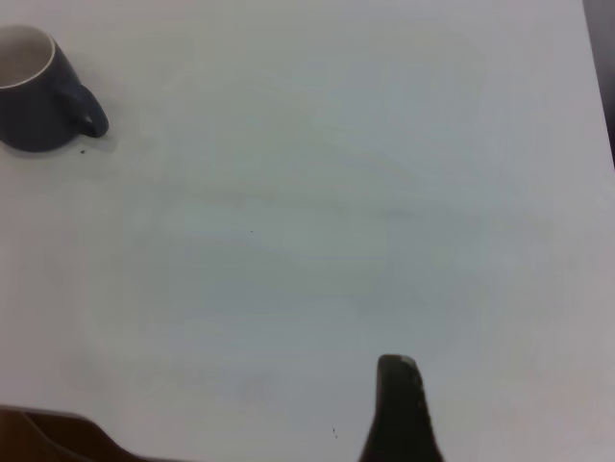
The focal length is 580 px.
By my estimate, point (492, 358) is 474mm from the camera.
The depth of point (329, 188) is 551mm.
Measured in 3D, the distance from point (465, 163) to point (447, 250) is 99mm.
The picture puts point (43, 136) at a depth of 550mm.
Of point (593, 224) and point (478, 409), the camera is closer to point (478, 409).
